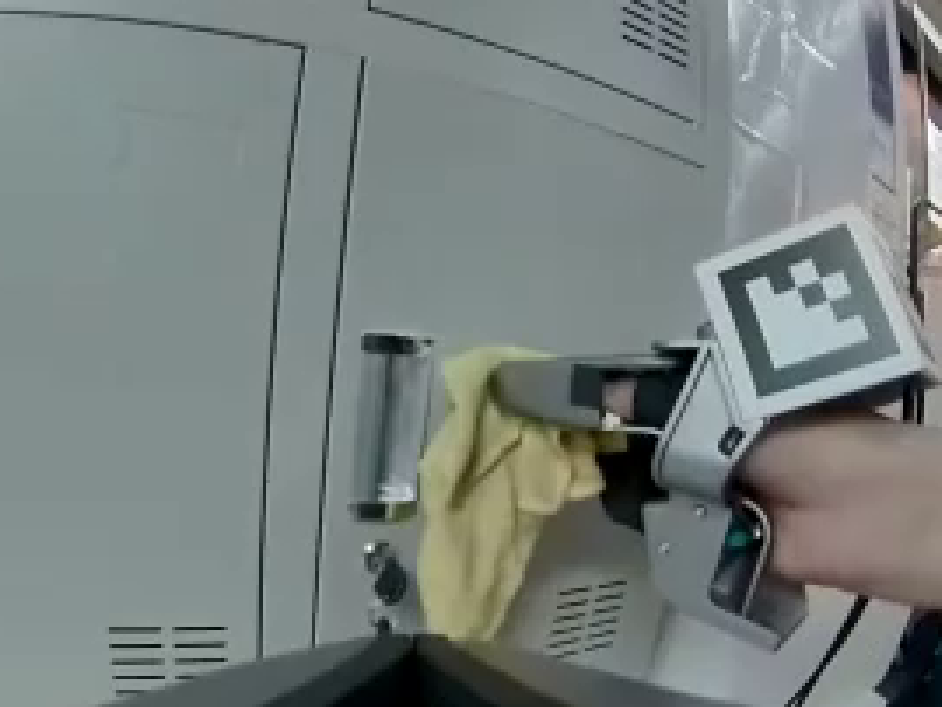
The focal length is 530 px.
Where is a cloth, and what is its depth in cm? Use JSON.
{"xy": [492, 488], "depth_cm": 27.8}
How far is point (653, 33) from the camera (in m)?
0.318
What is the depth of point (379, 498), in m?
0.296
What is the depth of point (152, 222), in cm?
23.6
